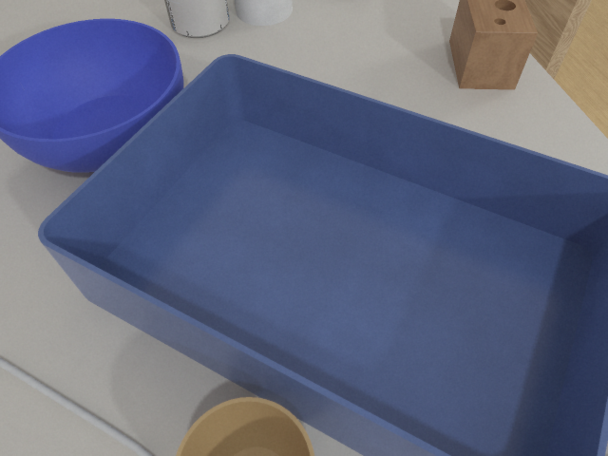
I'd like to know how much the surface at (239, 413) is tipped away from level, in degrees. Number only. 84
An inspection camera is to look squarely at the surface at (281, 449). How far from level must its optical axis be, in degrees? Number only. 27
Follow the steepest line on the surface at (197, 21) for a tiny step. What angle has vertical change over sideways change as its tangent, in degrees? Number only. 90
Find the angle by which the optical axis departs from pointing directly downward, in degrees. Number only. 36
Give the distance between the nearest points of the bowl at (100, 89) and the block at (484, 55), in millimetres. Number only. 256
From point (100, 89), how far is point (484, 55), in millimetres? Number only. 363
